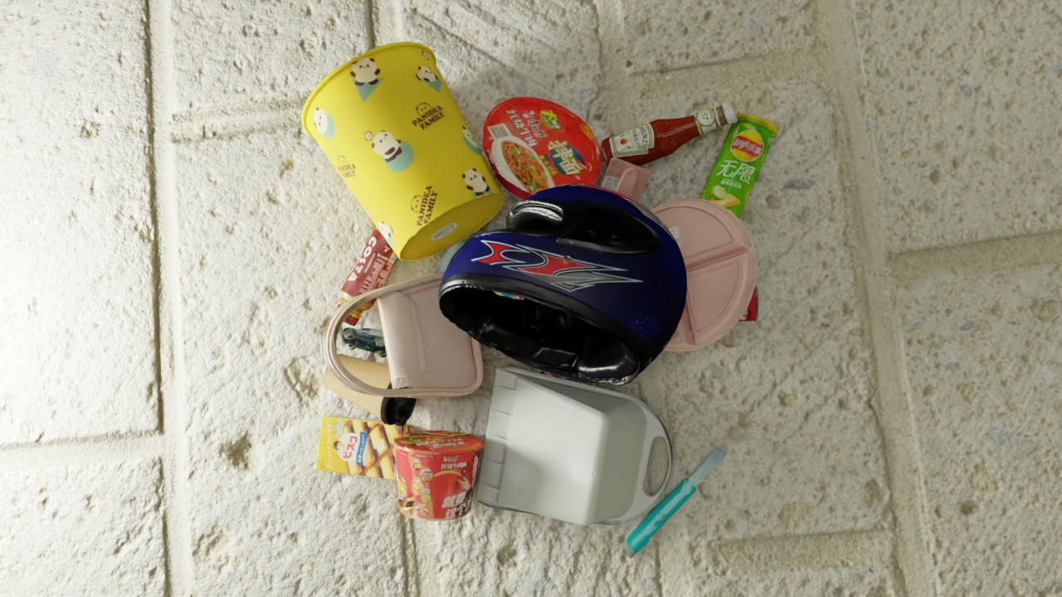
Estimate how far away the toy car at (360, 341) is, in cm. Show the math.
Edges: (340, 334), (385, 346)
Physical span across the view ≈ 7.5 cm
Span in pixels = √((385 − 340)² + (346 − 334)²) = 47 px
Focal length ≈ 760 px
Depth = focal length × physical span ÷ span in pixels = 760 × 7.5 ÷ 47 = 121.3 cm
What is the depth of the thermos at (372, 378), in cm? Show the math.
Edges: (327, 369), (408, 419)
Physical span across the view ≈ 14.9 cm
Span in pixels = √((408 − 327)² + (419 − 369)²) = 95 px
Depth = focal length × physical span ÷ span in pixels = 760 × 14.9 ÷ 95 = 119.2 cm
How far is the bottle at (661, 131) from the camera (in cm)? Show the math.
Edges: (604, 159), (734, 110)
Physical span across the view ≈ 21.3 cm
Span in pixels = √((734 − 604)² + (159 − 110)²) = 139 px
Depth = focal length × physical span ÷ span in pixels = 760 × 21.3 ÷ 139 = 116.5 cm
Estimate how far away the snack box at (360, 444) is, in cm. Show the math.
Edges: (321, 424), (403, 434)
Physical span across the view ≈ 13.3 cm
Span in pixels = √((403 − 321)² + (434 − 424)²) = 83 px
Depth = focal length × physical span ÷ span in pixels = 760 × 13.3 ÷ 83 = 121.8 cm
